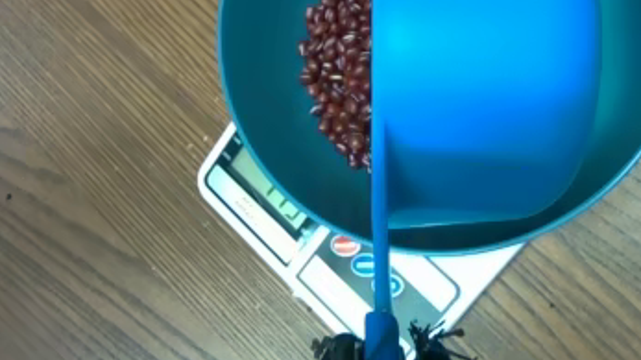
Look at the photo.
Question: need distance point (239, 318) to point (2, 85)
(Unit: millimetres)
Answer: 222 mm

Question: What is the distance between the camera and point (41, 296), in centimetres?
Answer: 39.4 cm

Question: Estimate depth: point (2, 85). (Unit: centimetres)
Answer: 41.3 cm

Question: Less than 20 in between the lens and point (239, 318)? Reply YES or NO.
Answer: YES

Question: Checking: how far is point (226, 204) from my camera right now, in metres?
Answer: 0.330 m

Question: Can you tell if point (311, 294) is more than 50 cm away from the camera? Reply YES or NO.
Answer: NO

